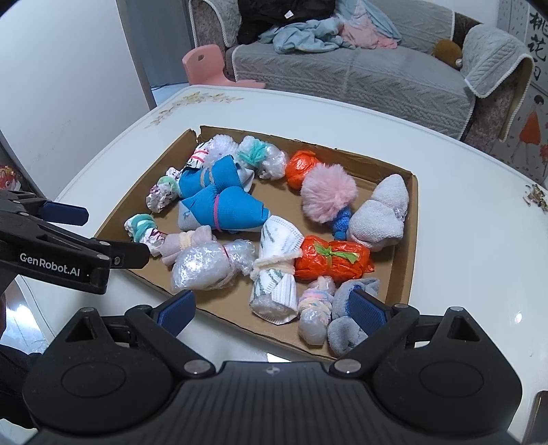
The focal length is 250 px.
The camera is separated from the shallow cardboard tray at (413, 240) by nineteen centimetres.
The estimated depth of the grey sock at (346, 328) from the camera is seventeen centimetres.
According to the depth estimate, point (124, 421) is four centimetres from the camera.
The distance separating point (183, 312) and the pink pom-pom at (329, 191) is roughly seventeen centimetres.
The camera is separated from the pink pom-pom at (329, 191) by twenty-three centimetres.
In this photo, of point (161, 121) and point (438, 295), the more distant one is point (161, 121).
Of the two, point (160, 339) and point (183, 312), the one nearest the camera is point (160, 339).
